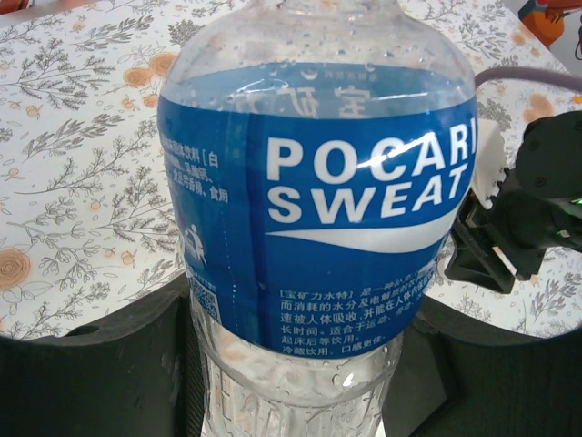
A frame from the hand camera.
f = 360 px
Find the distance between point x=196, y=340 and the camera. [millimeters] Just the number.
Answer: 109
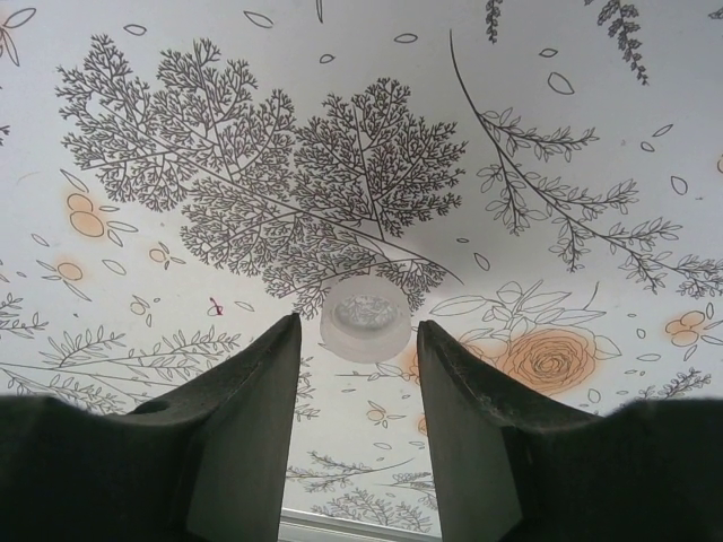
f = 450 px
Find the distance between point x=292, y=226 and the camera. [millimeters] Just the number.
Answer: 148
